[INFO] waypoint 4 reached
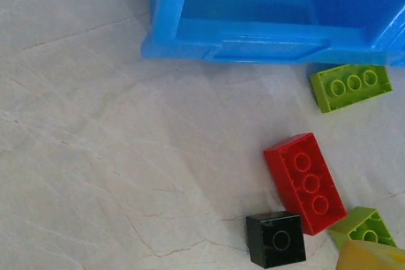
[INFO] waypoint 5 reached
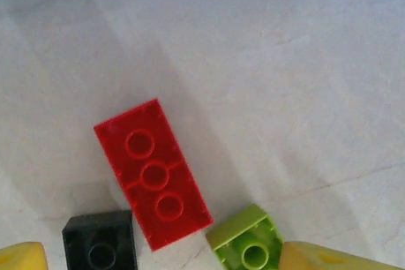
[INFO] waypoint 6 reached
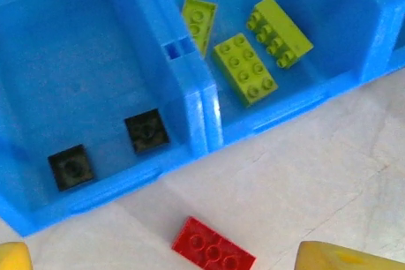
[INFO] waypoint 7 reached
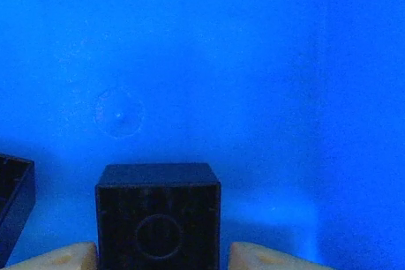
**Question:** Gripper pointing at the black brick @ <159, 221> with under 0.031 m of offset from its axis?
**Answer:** Yes

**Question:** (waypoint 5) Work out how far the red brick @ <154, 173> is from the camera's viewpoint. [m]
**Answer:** Approx. 0.159 m

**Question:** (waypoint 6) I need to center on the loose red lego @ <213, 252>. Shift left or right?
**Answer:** Right

